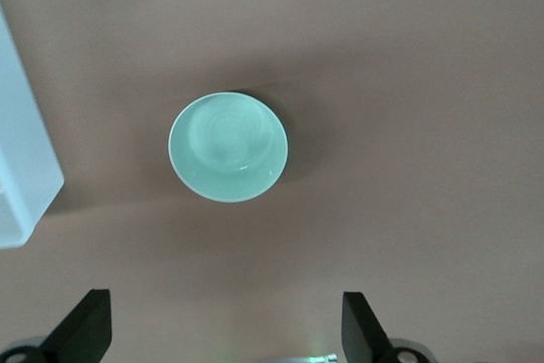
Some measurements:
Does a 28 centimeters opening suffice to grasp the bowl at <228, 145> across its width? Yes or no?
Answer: Yes.
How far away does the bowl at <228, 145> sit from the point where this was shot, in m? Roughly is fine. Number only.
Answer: 0.44
